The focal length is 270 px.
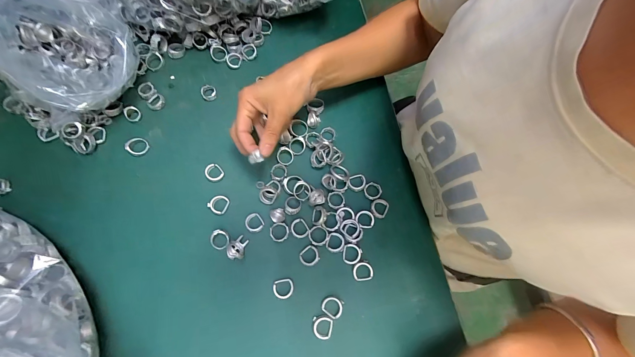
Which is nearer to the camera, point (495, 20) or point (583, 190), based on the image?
point (583, 190)

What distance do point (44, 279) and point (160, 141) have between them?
0.198 m

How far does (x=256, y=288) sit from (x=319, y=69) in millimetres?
272

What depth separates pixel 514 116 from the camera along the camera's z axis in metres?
0.186

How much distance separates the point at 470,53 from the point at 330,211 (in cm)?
22.3

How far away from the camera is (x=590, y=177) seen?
158mm

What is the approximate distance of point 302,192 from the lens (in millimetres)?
357

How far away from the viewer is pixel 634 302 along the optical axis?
0.162 meters

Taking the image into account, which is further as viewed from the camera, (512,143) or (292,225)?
(292,225)

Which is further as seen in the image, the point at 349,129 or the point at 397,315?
the point at 349,129

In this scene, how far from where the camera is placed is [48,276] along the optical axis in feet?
0.962

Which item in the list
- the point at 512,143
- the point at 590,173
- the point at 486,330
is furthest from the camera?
the point at 486,330

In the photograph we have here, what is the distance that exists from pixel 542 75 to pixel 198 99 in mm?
395

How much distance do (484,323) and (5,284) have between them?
1338 millimetres

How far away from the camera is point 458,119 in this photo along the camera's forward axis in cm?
21.8

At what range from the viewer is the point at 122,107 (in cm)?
38.0

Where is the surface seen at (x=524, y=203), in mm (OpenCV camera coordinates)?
(142, 17, 185)

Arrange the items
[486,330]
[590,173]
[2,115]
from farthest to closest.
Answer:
[486,330] → [2,115] → [590,173]

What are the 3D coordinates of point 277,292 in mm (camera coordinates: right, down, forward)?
(-48, 134, 318)

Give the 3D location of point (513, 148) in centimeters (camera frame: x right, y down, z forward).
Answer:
(13.7, -2.1, 18.8)

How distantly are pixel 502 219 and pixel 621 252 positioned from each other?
0.059m

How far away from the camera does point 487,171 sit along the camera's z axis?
0.203 metres

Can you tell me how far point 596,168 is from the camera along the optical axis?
6.14 inches
